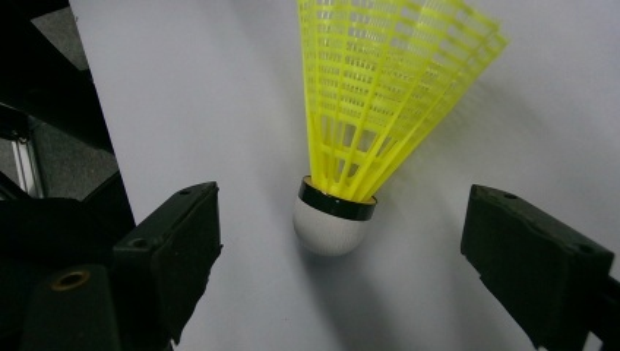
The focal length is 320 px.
the spot at pixel (478, 47) z-depth = 7.9 cm
range to the spot at pixel (89, 170) = 102.3 cm
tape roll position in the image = not in this picture
dist the spot at pixel (535, 313) to the cork at pixel (335, 223) = 5.4 cm
